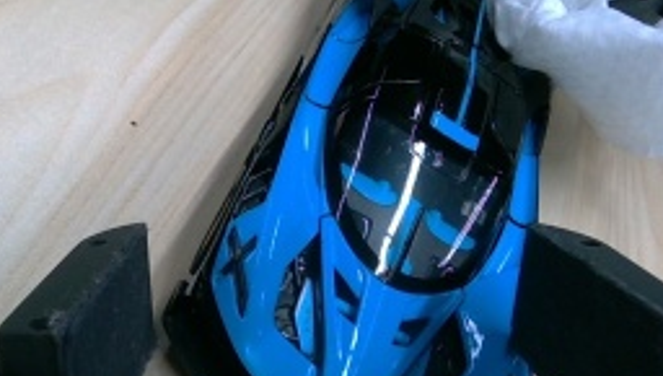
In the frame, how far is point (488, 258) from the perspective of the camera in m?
0.109

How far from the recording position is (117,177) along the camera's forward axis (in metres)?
0.124

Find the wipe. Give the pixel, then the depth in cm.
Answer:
(615, 55), 13.6 cm

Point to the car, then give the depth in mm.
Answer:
[384,263], 106 mm

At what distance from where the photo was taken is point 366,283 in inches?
4.08

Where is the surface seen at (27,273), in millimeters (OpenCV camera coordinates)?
(-60, 17, 105)

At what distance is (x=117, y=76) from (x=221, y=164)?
0.035 metres

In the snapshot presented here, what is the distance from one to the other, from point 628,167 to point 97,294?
0.182 m

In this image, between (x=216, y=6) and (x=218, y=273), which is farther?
(x=216, y=6)

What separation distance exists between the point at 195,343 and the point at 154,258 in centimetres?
2.6

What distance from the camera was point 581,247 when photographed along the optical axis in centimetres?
8.5

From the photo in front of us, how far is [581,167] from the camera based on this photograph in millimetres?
186

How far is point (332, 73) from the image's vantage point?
4.91 inches

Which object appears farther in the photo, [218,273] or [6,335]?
[218,273]

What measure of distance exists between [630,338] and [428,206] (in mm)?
49

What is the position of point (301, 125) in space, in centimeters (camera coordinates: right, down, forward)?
(-0.6, -1.2, 11.5)

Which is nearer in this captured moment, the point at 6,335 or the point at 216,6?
the point at 6,335

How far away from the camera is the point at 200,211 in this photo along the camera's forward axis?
0.417ft

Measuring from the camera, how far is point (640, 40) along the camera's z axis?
0.133 metres
